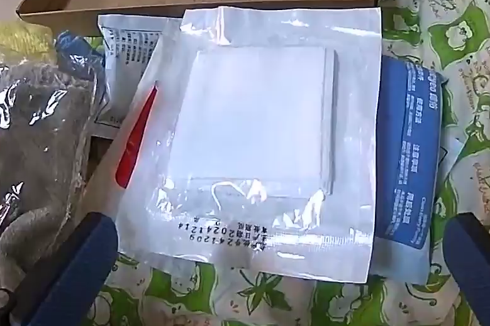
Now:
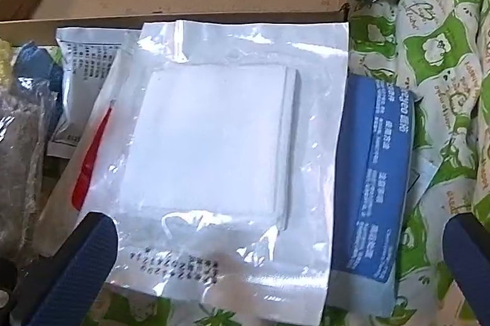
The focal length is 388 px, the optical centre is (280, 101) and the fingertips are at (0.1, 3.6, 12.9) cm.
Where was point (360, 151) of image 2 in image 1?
[395, 126]
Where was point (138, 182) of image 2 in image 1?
[186, 157]
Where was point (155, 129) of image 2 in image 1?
[201, 107]
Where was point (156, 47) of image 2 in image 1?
[198, 32]
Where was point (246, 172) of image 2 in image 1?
[292, 142]
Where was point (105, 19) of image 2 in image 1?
[144, 8]
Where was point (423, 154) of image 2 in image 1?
[450, 132]
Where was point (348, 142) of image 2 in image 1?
[384, 117]
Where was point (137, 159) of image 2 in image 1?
[184, 135]
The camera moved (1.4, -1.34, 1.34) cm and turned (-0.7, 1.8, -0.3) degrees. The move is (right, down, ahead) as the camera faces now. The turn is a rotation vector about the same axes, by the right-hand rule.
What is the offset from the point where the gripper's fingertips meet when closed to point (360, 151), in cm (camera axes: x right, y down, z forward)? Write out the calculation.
Match in image 1: (395, 126)
Lens distortion: small
Corrected for the turn = (395, 126) rotated by (0.7, -1.8, 0.3) degrees = (382, 122)
Disparity in y = 122 - 151 = -29 px
Pixels from centre = 122 - 101 = 21 px
Depth = (focal length * move down - pixels from centre * move ahead) / disparity = (388 * (-1.34) - 21 * 1.34) / (-29) = (-519.92 - 28.14) / (-29) = -548.06 / (-29) = 18.9 cm
Right of the camera = (x - centre x) * depth / focal length = (360 - 280) * 18.9 / 388 = 3.9 cm
Down from the camera = (y - centre y) * depth / focal length = (151 - 101) * 18.9 / 388 = 2.4 cm
From the fingertips = (right, down, depth) - fingertips = (3.9, 2.4, 18.9) - (0.1, 3.6, 12.9) = (3.8, -1.2, 6.0) cm
Would the fingertips close on that exact spot? no
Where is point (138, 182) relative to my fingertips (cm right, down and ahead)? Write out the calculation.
Match in image 1: (186, 157)
Lens distortion: too large to triangulate
Depth ≈ 16.6 cm
Right of the camera ≈ -6.5 cm
Down from the camera ≈ 3.7 cm
From the fingertips = (right, down, depth) - fingertips = (-6.5, 3.7, 16.6) - (0.1, 3.6, 12.9) = (-6.6, 0.1, 3.7) cm
Would the fingertips close on that exact spot? no
